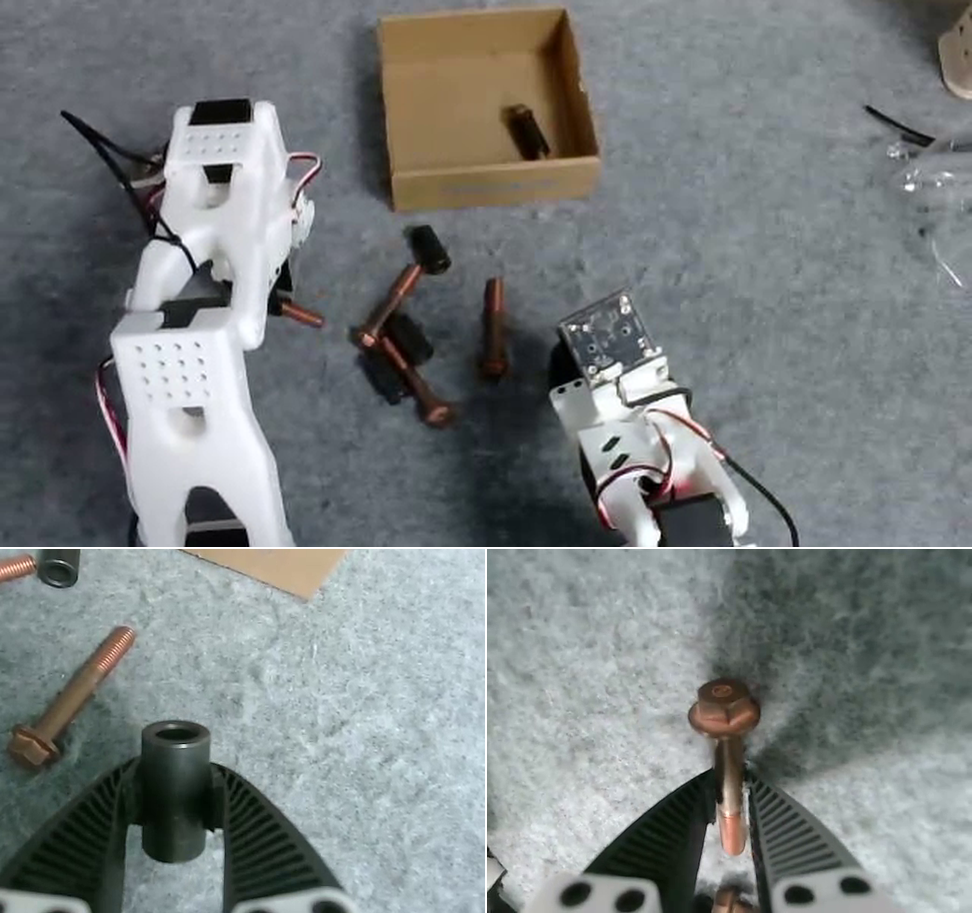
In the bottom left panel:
Is the breadth of the sleeve at pixel (176, 823) smaller than 1.2 centimetres?
Answer:
nope
Check the length of the sleeve at pixel (176, 823). Report lengths in cm. Spell it out.
Answer:
four centimetres
